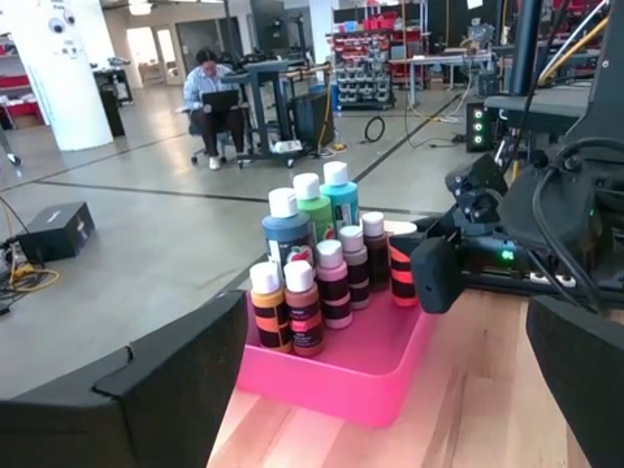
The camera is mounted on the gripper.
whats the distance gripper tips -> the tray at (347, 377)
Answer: 239 mm.
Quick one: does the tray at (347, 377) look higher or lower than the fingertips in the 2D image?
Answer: Lower.
